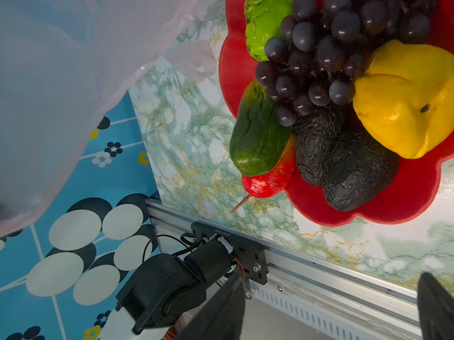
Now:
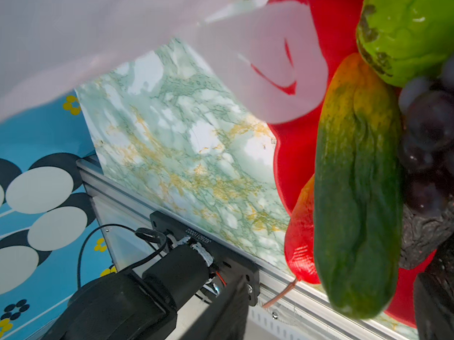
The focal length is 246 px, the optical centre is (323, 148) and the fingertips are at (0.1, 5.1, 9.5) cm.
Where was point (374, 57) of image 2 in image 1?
[254, 57]
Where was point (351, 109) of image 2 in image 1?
[253, 86]
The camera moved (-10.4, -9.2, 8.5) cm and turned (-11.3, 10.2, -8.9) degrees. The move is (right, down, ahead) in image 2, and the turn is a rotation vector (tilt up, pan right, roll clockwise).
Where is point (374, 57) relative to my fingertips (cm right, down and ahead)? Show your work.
In image 1: (254, 57)
Lens distortion: small
Without the rotation = (254, 57) rotated by (11.3, -10.2, 8.9) degrees = (215, -28)
Parallax in x = 215 − 374 = -159 px
Pixels from centre = 215 − 323 = -108 px
Depth = (focal length × move right − pixels from centre × move ahead) / parallax = (246 × (-10.4) − (-108) × 8.5) / (-159) = (-2558.4 − (-918)) / (-159) = -1640.4 / (-159) = 10.3 cm
Right of the camera ≈ 2.1 cm
Down from the camera ≈ -3.5 cm
From the fingertips = (right, down, depth) − fingertips = (2.1, -3.5, 10.3) − (0.1, 5.1, 9.5) = (2.0, -8.6, 0.8) cm
Would the fingertips close on that exact spot? no
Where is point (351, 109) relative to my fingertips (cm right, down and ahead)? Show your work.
In image 1: (253, 86)
Lens distortion: small
Without the rotation = (253, 86) rotated by (11.3, -10.2, 8.9) degrees = (211, 9)
Parallax in x = 211 − 351 = -140 px
Pixels from centre = 211 − 323 = -112 px
Depth = (focal length × move right − pixels from centre × move ahead) / parallax = (246 × (-10.4) − (-112) × 8.5) / (-140) = (-2558.4 − (-952)) / (-140) = -1606.4 / (-140) = 11.5 cm
Right of the camera = (x − centre x) × depth / focal length = (351 − 323) × 11.5 / 246 = 1.3 cm
Down from the camera = (y − centre y) × depth / focal length = (109 − 148) × 11.5 / 246 = -1.8 cm
From the fingertips = (right, down, depth) − fingertips = (1.3, -1.8, 11.5) − (0.1, 5.1, 9.5) = (1.2, -6.9, 2.0) cm
Would the fingertips close on that exact spot? no
